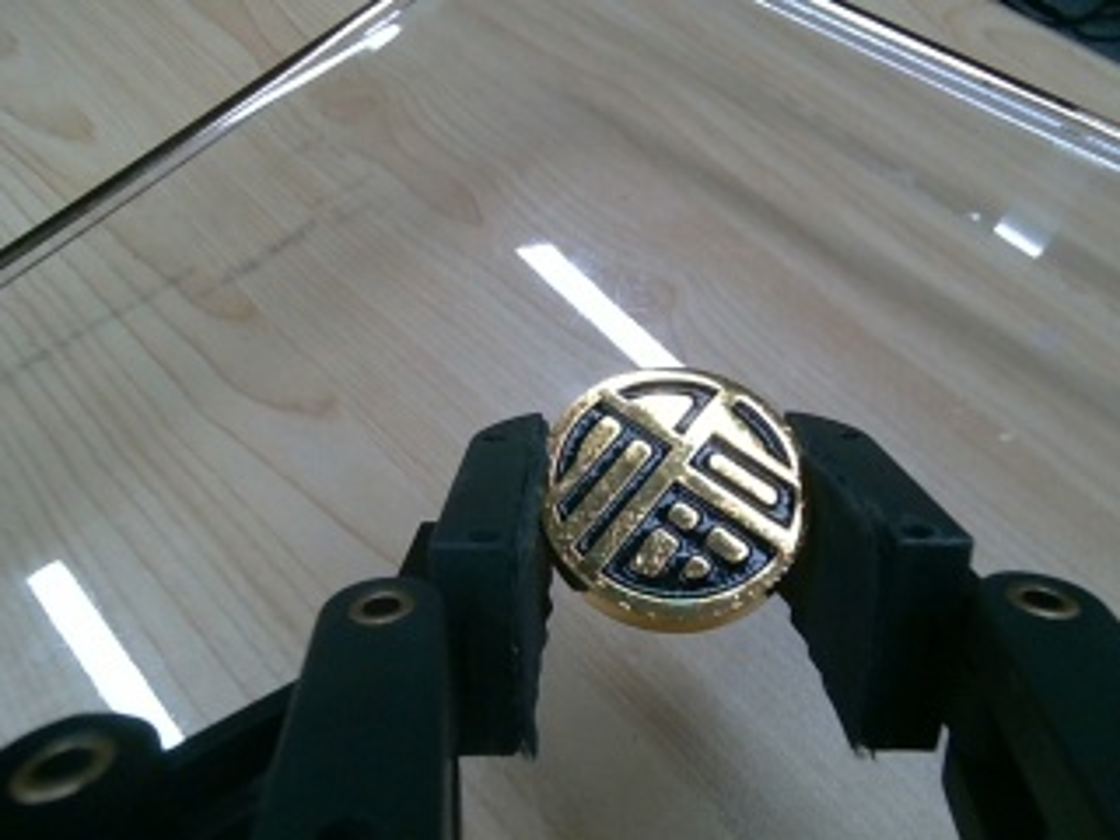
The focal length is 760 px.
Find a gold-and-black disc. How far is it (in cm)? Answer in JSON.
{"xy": [680, 491], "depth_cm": 9.0}
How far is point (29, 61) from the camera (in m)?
0.22
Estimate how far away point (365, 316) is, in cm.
17.5
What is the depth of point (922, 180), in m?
0.20
